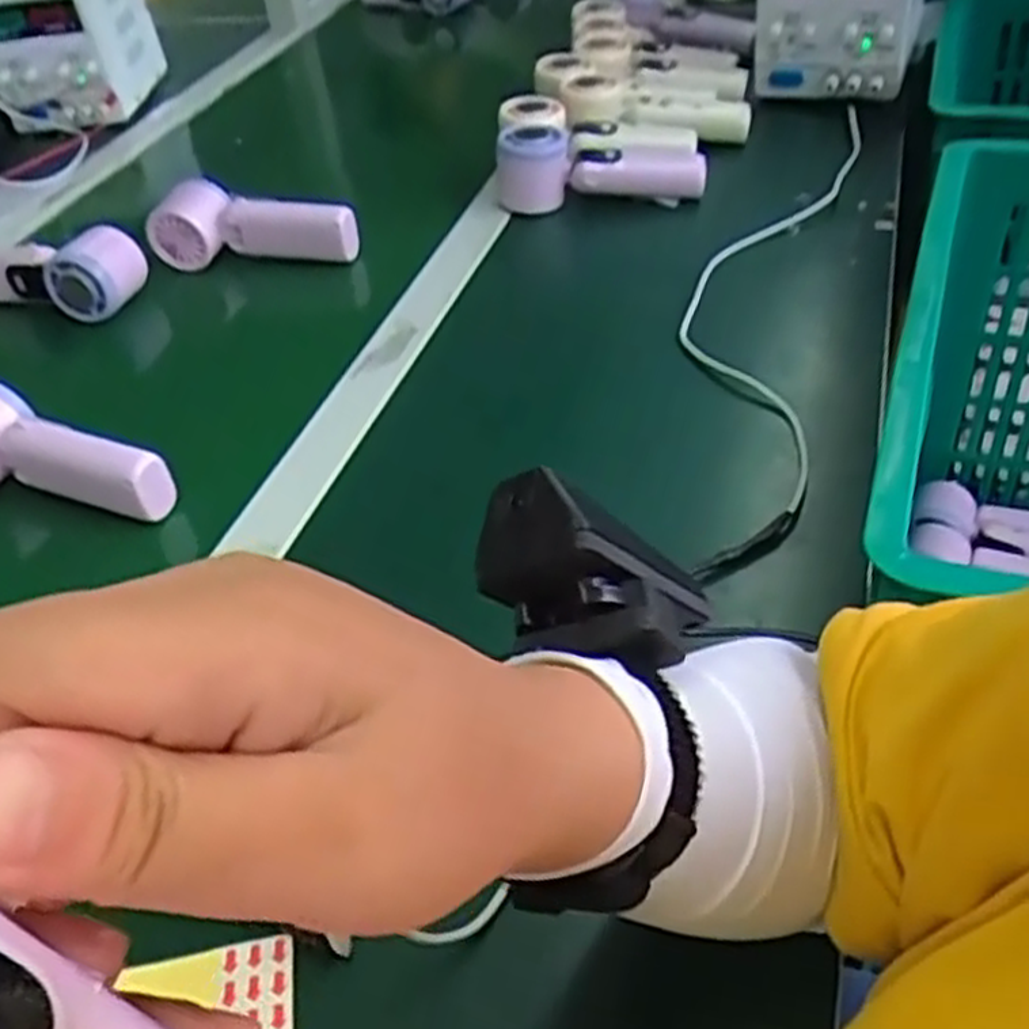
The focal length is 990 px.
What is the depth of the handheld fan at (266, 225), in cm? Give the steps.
Endpoints: (145, 229), (356, 216)
True size ≈ 17.3 cm
Size in the image = sqrt((356 - 145)^2 + (229 - 216)^2) = 211 px
Depth = focal length * true size / size in the image = 990 * 17.3 / 211 = 81.2 cm
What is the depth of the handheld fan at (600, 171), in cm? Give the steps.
Endpoints: (496, 169), (706, 169)
True size ≈ 17.9 cm
Size in the image = 706 - 496 = 210 px
Depth = focal length * true size / size in the image = 990 * 17.9 / 210 = 84.4 cm
